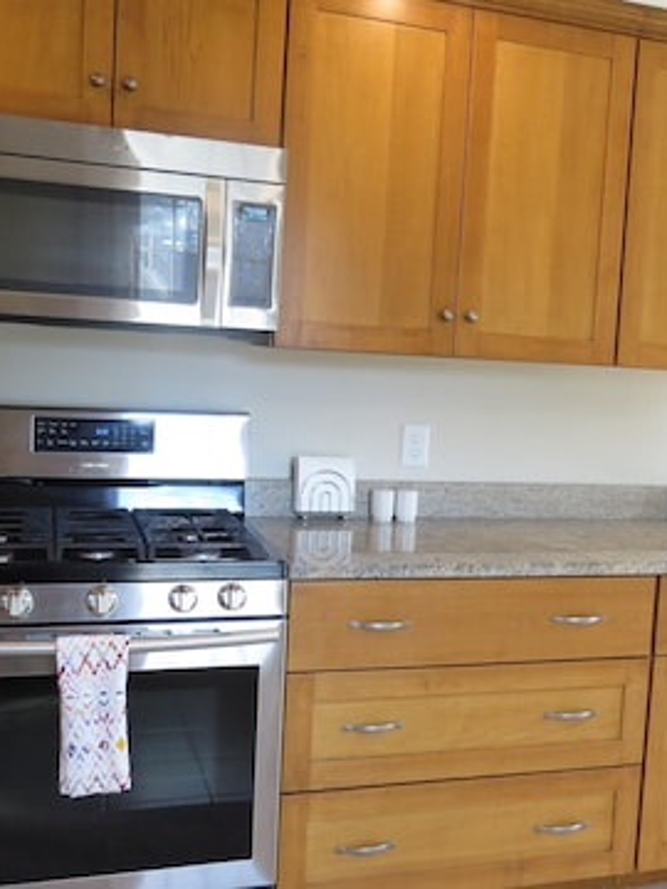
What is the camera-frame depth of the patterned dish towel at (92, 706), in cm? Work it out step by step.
Opposite edges: (93, 634), (92, 796)
Real size across the view ≈ 31.3 cm
Size in the image = sqrt((93 - 92)^2 + (796 - 634)^2) = 162 px
Focal length ≈ 1120 px
Depth = focal length * real size / size in the image = 1120 * 31.3 / 162 = 216.4 cm
